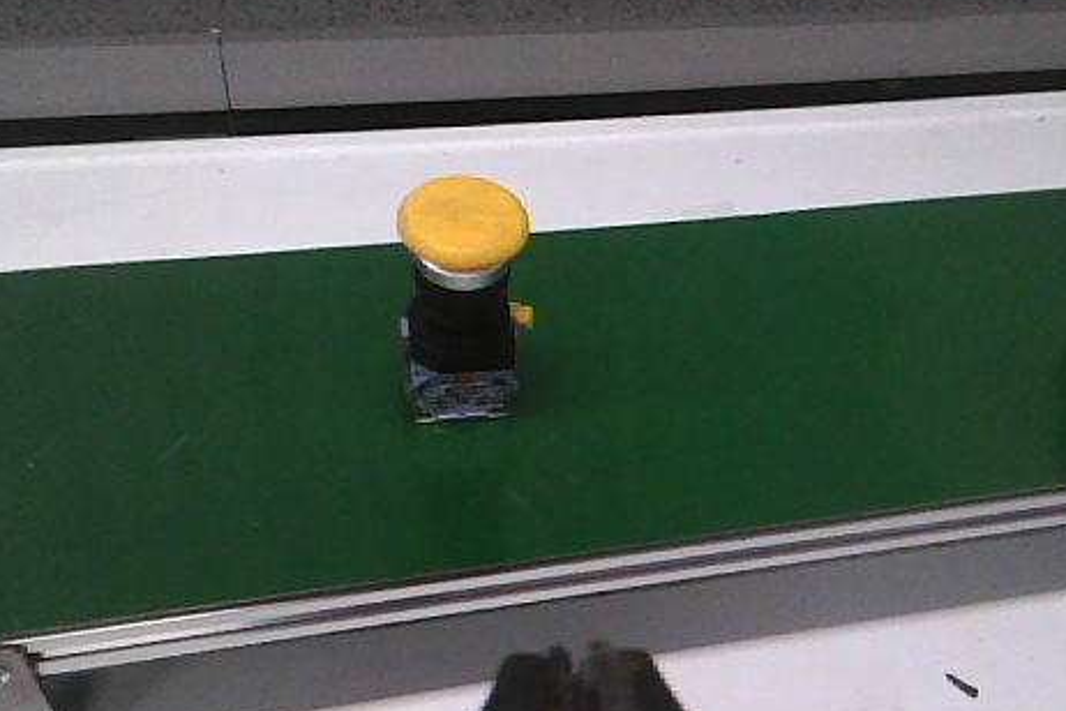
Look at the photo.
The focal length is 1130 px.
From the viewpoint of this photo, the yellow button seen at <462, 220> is 0.319 meters away.
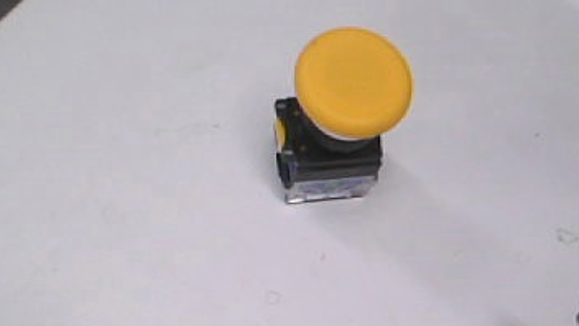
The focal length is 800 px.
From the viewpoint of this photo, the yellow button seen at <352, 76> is 0.255 meters away.
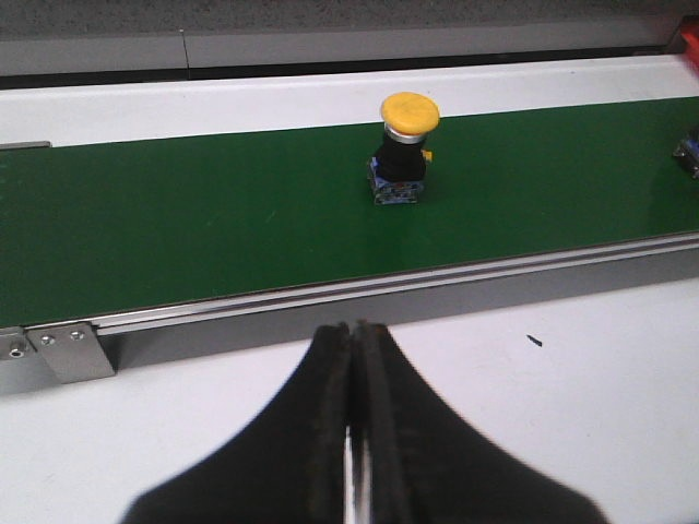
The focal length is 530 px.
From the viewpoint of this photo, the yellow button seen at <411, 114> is 0.336 meters away.
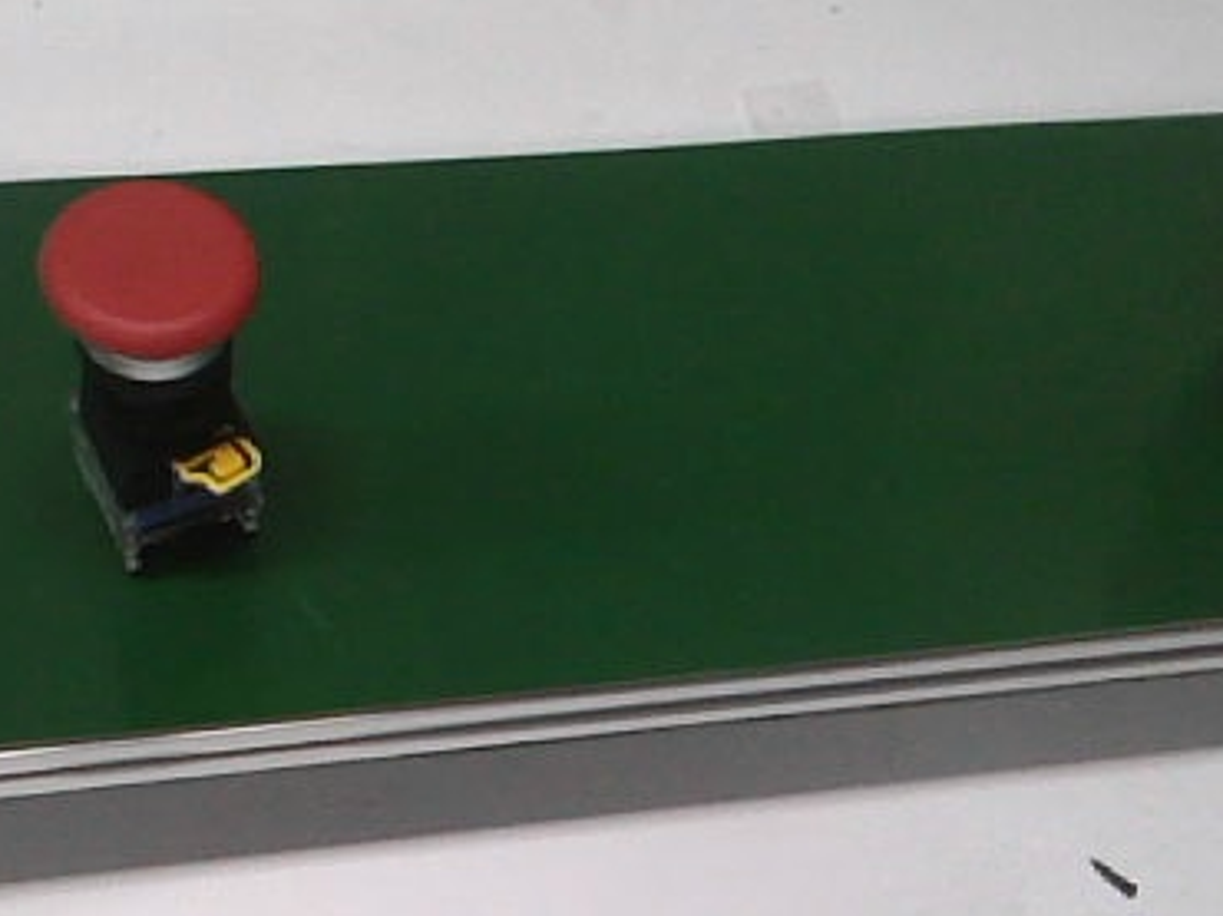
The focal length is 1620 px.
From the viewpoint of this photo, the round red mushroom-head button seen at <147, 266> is 0.279 meters away.
